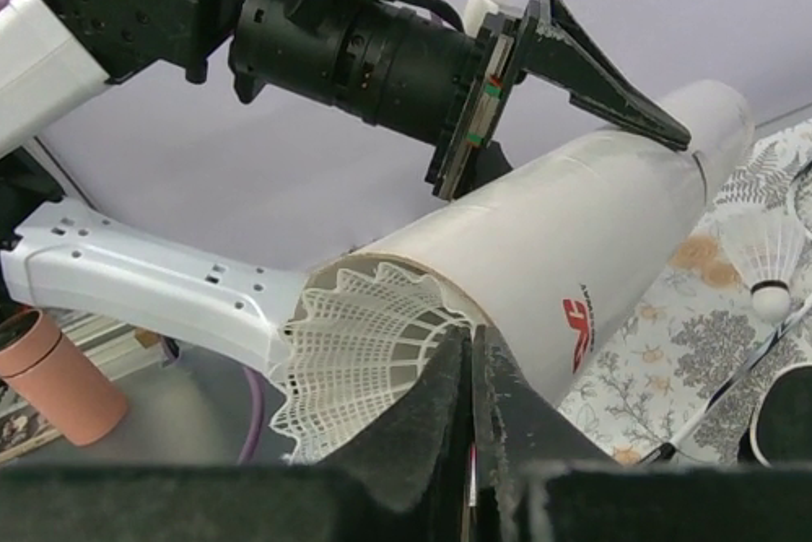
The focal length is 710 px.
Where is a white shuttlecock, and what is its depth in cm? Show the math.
Location: (765, 233)
Endpoints: (742, 276), (804, 243)
Apparent size = sqrt((804 - 742)**2 + (276 - 243)**2) = 70 px
True size ~ 5.7 cm
Distance from the camera = focal length * true size / apparent size = 710 * 5.7 / 70 = 57.8 cm
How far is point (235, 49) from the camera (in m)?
0.327
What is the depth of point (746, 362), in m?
0.492
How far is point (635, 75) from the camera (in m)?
0.750
